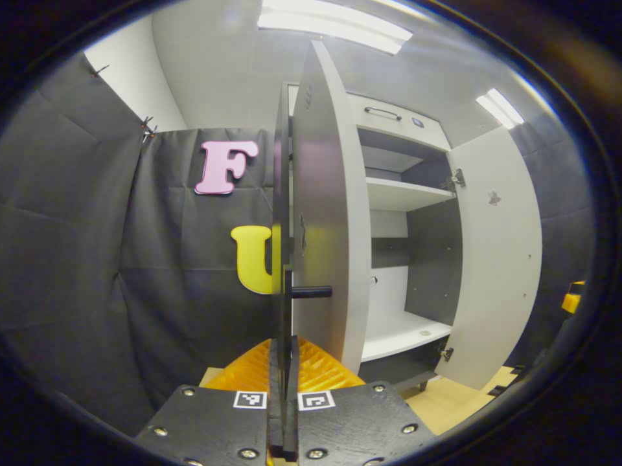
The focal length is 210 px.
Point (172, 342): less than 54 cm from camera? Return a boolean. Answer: true
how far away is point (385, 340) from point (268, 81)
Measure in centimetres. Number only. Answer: 85.2
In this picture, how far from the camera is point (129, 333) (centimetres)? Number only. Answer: 19.3
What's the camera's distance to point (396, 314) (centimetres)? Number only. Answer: 23.7
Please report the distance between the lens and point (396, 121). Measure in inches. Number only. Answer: 6.2
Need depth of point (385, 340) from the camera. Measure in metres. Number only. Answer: 0.165
